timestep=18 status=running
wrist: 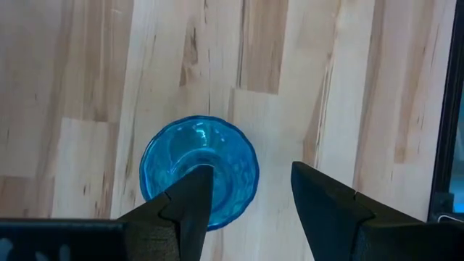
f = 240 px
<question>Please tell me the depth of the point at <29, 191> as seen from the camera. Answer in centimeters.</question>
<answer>18.1</answer>
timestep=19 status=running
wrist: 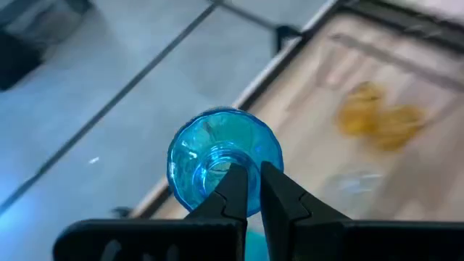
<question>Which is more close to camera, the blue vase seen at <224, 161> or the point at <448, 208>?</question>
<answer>blue vase seen at <224, 161></answer>
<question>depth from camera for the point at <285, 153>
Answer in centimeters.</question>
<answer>46.8</answer>
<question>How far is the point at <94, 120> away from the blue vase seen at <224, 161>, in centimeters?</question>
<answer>198.6</answer>
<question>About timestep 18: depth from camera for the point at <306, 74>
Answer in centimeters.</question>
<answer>21.5</answer>
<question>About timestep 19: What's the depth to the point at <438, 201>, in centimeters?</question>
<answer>41.5</answer>
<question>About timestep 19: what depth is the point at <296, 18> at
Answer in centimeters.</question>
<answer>181.4</answer>
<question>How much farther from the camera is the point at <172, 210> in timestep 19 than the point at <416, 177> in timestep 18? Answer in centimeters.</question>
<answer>26.5</answer>
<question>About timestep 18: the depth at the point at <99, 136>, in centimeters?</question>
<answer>18.8</answer>
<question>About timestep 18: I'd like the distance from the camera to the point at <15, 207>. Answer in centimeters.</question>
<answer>18.0</answer>
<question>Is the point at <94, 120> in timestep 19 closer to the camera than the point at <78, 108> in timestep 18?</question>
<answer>No.</answer>
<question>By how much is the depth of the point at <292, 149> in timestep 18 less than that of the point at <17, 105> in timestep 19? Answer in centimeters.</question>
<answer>181.7</answer>
